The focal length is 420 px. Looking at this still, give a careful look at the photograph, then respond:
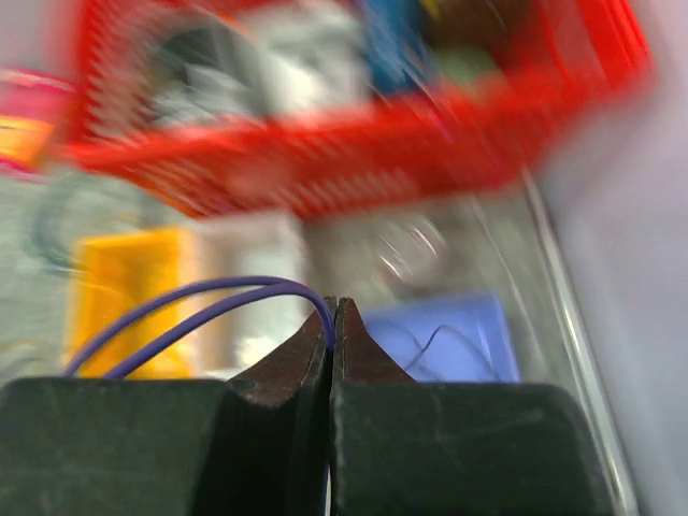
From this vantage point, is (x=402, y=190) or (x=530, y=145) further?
(x=402, y=190)

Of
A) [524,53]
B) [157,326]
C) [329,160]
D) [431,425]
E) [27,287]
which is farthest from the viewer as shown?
[27,287]

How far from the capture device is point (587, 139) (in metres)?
0.458

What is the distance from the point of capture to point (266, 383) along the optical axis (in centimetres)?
7.6

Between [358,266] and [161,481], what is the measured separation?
1.629ft

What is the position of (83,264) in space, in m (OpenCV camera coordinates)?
(-0.299, 0.010, 0.466)

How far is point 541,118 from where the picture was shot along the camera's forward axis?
1.053 ft

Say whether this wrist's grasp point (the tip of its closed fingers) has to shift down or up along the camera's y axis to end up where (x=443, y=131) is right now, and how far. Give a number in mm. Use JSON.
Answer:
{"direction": "up", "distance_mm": 113}

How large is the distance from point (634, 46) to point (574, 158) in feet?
0.615

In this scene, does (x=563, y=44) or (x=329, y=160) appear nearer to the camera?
(x=329, y=160)

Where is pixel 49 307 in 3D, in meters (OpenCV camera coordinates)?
(-0.389, 0.067, 0.539)

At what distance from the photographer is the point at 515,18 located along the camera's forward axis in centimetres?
41.2

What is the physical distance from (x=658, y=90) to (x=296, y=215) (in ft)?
1.183

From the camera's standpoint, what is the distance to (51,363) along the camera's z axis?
513 millimetres

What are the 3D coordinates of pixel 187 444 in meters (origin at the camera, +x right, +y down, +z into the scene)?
(-0.012, 0.014, 0.031)

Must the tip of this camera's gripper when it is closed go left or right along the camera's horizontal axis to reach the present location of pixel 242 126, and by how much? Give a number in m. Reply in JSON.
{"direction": "left", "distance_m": 0.077}

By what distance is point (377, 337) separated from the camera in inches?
19.30

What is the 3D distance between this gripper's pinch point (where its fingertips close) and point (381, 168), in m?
0.254

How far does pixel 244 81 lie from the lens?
0.345m

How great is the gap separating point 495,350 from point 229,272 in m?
0.328

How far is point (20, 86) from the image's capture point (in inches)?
24.33

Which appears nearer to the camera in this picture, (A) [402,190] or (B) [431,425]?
(B) [431,425]

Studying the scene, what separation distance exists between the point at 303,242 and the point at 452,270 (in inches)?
7.34

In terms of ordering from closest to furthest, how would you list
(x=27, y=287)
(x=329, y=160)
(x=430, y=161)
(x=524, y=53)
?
(x=329, y=160)
(x=430, y=161)
(x=524, y=53)
(x=27, y=287)

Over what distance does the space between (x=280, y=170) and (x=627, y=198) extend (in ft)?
1.082

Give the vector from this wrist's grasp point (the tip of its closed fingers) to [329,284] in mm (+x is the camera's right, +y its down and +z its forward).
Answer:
(-22, 17, 371)

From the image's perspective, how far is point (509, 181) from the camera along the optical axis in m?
0.469
